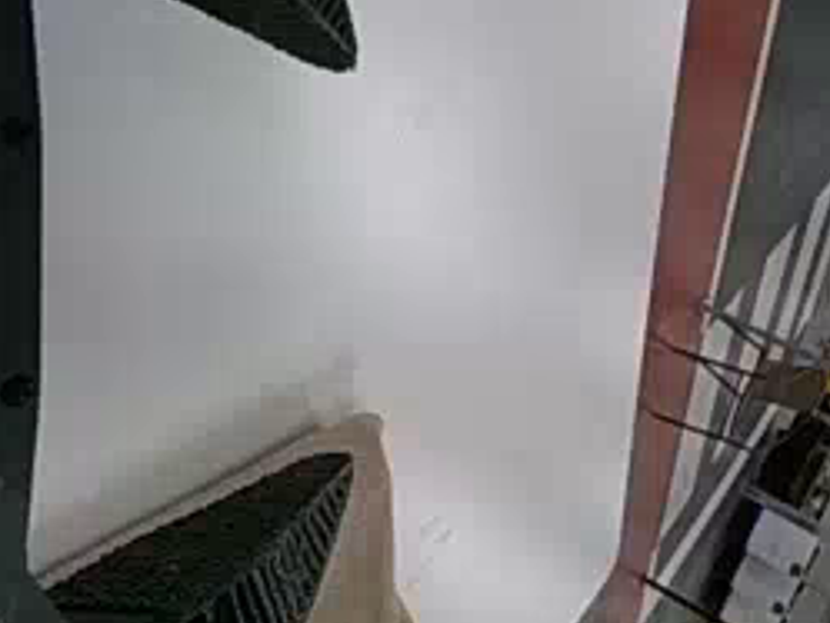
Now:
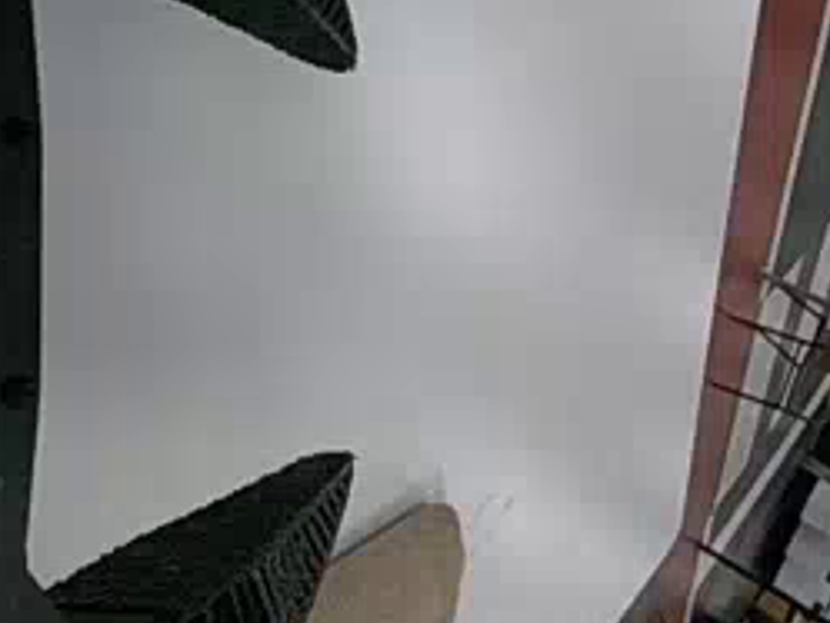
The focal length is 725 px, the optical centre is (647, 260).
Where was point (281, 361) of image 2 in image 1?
[233, 401]
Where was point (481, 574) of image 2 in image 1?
[418, 603]
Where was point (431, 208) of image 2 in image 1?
[373, 260]
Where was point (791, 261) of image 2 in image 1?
[732, 293]
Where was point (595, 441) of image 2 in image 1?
[529, 472]
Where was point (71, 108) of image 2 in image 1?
[60, 187]
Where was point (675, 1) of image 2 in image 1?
[598, 70]
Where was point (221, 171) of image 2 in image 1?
[186, 235]
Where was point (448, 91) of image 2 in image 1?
[390, 158]
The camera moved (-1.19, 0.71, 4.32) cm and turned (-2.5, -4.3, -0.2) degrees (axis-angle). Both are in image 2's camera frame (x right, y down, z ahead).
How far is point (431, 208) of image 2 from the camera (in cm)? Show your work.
Match in image 1: (373, 260)
Lens distortion: small
Without the rotation = (373, 260) rotated by (2.5, 4.3, 0.2) degrees = (433, 228)
Shift in y = 228 − 208 = 20 px
Pixels from centre = 228 − 260 = -32 px
Depth = (focal length × move down − pixels from centre × move ahead) ÷ shift = (725 × 0.71 − (-32) × 4.32) ÷ 20 = (514.75 − (-138.24)) ÷ 20 = 652.99 ÷ 20 = 32.6 cm
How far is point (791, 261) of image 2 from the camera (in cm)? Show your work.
Match in image 1: (732, 293)
Lens distortion: small
Without the rotation = (732, 293) rotated by (2.5, 4.3, 0.2) degrees = (788, 262)
Shift in x = 788 − 791 = -3 px, too small to triangulate
Depth ≈ 415.1 cm
